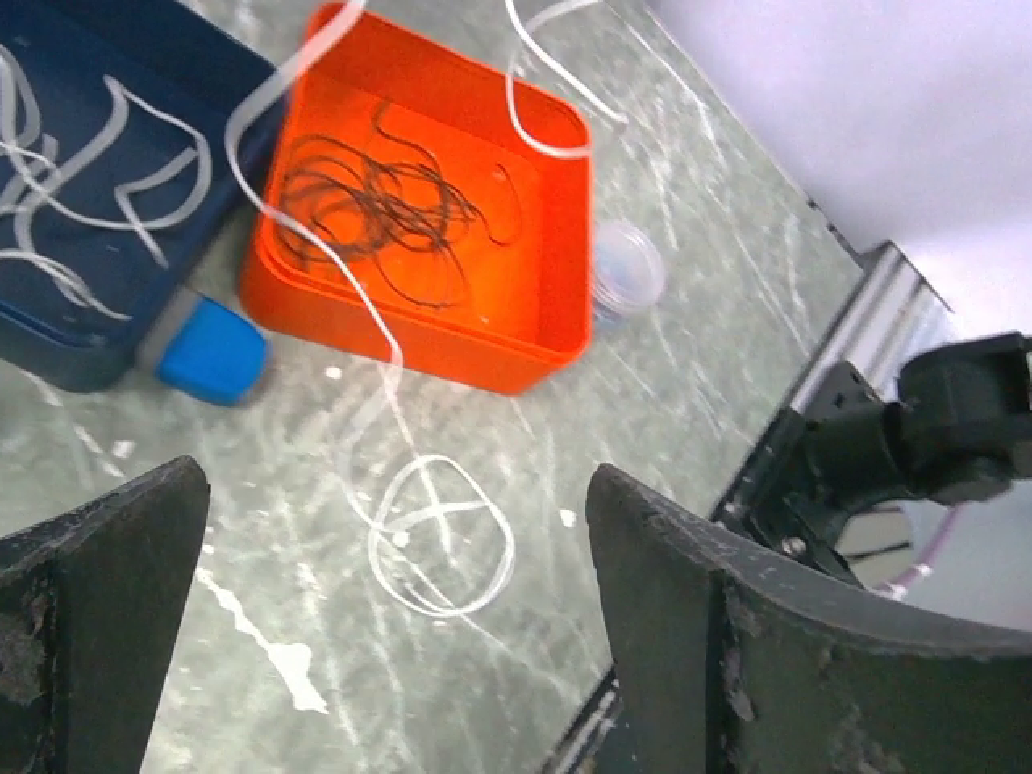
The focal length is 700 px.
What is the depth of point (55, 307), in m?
0.323
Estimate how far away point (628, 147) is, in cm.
54.5
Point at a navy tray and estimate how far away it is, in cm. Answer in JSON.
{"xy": [141, 41], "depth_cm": 37.1}
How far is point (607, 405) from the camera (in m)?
0.448
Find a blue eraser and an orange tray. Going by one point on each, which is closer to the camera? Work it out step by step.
Blue eraser: pixel (212, 358), depth ≈ 32.8 cm
Orange tray: pixel (392, 89), depth ≈ 44.4 cm
Comparison: 32.8 < 44.4
Closer to the camera: blue eraser
